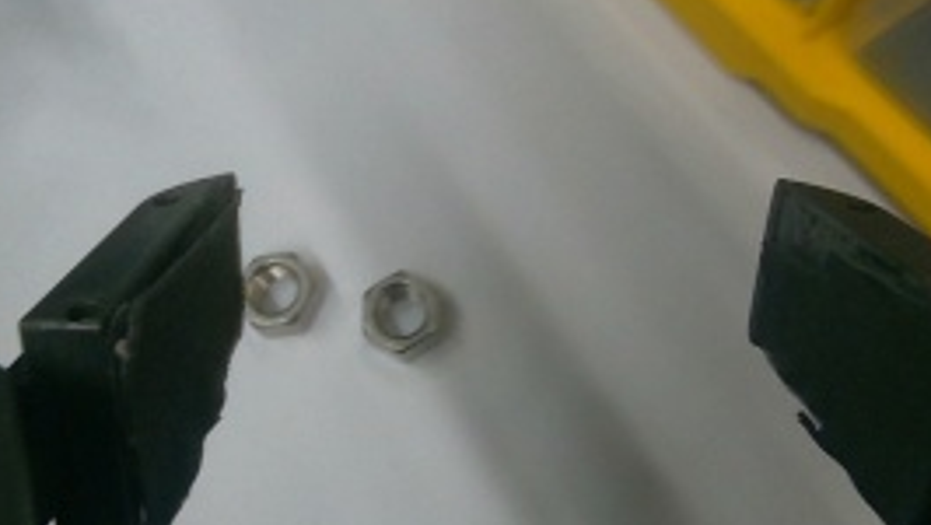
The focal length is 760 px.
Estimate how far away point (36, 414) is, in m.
0.068
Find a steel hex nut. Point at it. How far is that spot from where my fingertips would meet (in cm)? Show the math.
Where the fingertips would meet: pixel (482, 229), depth ≈ 11.2 cm
Steel hex nut: pixel (400, 302), depth ≈ 21.4 cm
Forward = object depth − fingertip depth = 21.4 − 11.2 = 10.2 cm
Right of the fingertips ≈ -1.5 cm
Down from the fingertips ≈ 2.7 cm
Total distance = √(forward² + right² + down²) = √(10.2² + (-1.5)² + 2.7²) = 10.7 cm
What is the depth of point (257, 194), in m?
0.235
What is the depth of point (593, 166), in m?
0.228
